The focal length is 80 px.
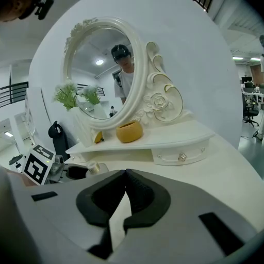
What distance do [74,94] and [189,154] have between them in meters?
0.514

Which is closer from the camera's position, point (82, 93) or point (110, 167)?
point (110, 167)

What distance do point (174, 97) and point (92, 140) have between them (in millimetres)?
413

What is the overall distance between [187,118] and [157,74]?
0.196m

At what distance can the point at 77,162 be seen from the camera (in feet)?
1.323

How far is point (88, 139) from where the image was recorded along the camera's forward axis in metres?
0.360

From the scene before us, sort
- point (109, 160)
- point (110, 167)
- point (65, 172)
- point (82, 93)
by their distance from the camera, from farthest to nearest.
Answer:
point (82, 93) > point (109, 160) > point (110, 167) > point (65, 172)

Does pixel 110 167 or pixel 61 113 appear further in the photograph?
pixel 61 113

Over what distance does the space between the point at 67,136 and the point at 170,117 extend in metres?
0.992

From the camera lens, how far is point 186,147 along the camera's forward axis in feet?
0.579

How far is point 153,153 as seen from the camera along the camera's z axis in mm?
236

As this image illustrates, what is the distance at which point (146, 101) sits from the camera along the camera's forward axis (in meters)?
0.285

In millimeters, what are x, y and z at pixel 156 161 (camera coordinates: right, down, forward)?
(81, 96, 238)

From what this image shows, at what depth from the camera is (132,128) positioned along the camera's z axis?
0.821 feet

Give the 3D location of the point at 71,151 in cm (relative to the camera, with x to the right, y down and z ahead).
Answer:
(-36.0, 11.8, 38.5)

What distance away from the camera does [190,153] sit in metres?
0.179

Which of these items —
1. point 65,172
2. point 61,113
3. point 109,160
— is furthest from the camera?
point 61,113

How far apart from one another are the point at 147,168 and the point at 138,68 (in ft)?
1.154

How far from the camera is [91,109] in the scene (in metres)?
0.457

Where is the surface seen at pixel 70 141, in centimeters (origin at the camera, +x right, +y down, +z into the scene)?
(-67.8, 11.0, 72.5)

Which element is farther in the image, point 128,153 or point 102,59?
point 102,59

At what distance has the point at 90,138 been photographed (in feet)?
1.194

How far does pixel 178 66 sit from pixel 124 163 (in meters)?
0.428
